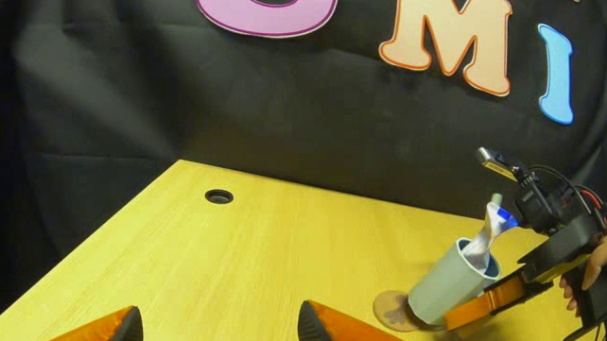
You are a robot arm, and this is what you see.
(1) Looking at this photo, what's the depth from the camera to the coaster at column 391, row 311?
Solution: It's about 0.37 m away.
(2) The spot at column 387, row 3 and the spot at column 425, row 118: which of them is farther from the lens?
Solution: It would be the spot at column 425, row 118.
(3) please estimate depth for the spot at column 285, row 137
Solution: Roughly 0.62 m from the viewpoint.
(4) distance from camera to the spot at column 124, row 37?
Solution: Depth: 0.48 m.
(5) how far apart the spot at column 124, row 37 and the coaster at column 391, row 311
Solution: Somewhere around 0.72 m.
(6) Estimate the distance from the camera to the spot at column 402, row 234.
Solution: Estimated at 0.57 m.
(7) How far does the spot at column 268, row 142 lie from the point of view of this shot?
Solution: I'd say 0.63 m.
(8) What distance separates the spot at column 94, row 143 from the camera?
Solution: 0.55 m.
